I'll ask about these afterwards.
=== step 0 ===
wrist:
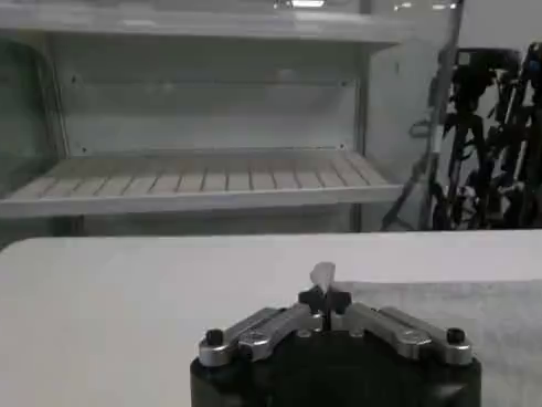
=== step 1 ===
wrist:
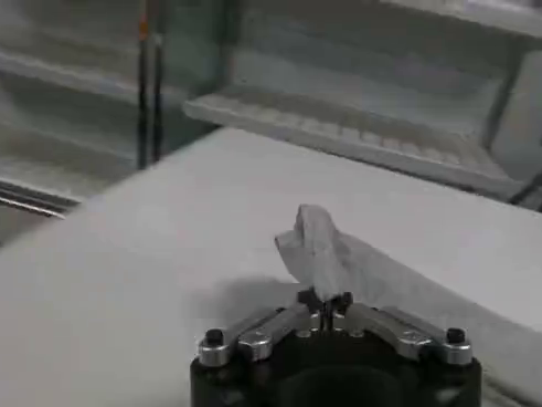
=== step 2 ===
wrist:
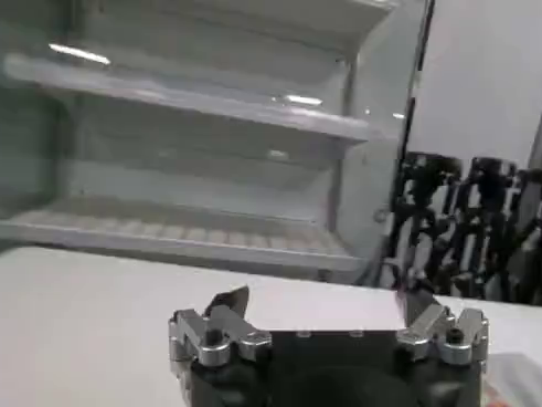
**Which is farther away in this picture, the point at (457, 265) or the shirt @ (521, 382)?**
point at (457, 265)

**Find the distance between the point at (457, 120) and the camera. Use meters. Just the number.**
1.607

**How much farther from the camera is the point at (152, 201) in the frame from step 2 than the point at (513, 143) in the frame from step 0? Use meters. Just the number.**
0.305

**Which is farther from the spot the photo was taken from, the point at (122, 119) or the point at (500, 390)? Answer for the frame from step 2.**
point at (122, 119)

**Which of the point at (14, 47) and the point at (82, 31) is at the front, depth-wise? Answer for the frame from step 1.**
point at (14, 47)

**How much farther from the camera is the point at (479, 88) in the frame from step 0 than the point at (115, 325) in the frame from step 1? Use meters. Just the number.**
0.689

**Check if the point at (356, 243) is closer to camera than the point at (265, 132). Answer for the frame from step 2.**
Yes.

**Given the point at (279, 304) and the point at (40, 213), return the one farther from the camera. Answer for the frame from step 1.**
point at (40, 213)

